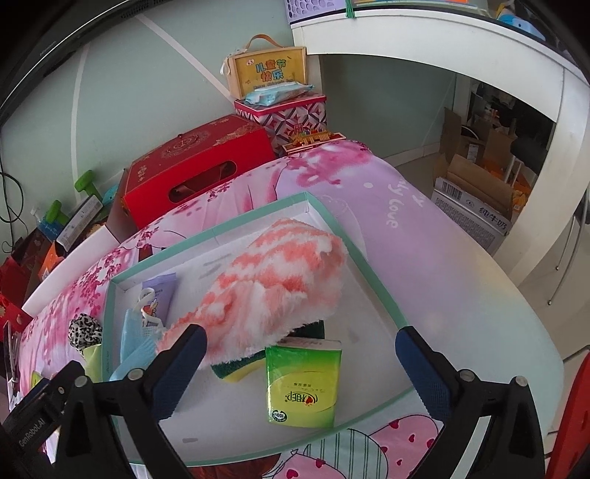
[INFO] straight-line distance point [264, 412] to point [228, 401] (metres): 0.033
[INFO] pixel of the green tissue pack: [304, 383]
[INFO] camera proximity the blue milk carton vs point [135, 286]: not in frame
